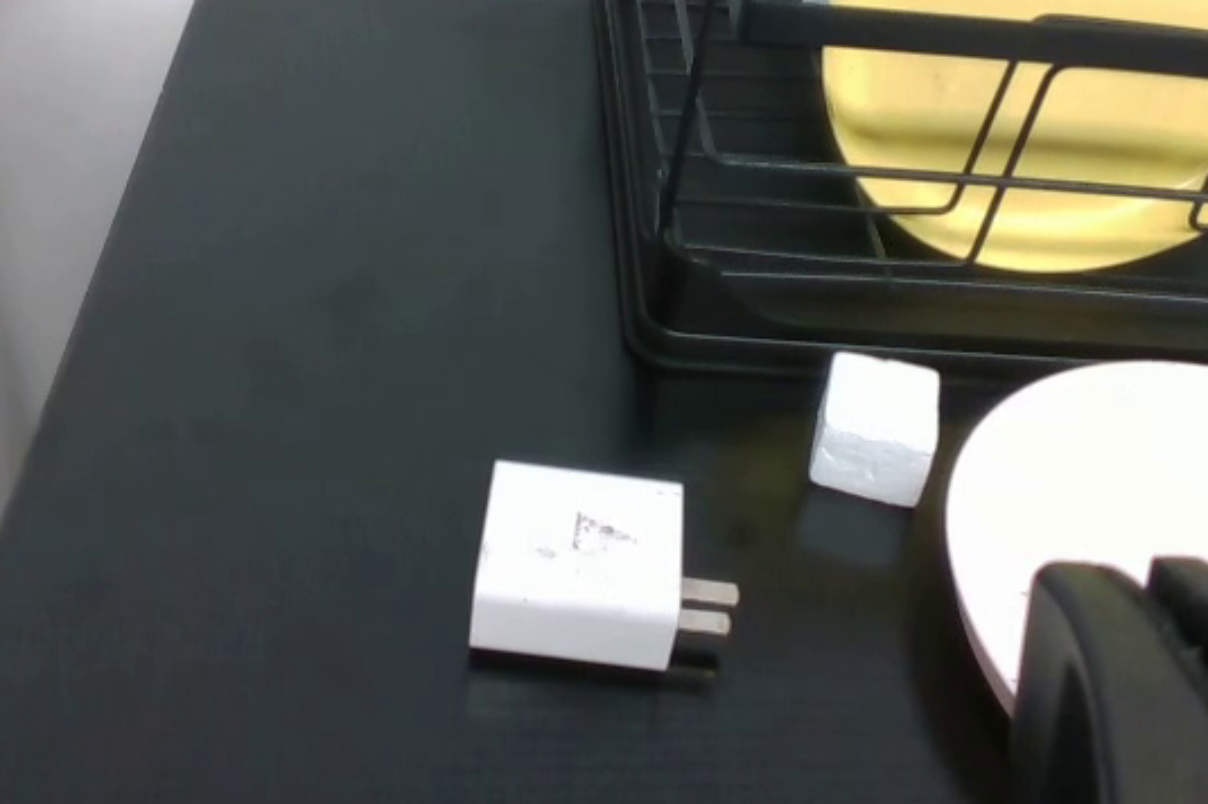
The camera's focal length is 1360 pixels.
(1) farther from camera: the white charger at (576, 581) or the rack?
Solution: the rack
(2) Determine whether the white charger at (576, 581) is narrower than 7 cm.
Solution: yes
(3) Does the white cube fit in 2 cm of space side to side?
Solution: no
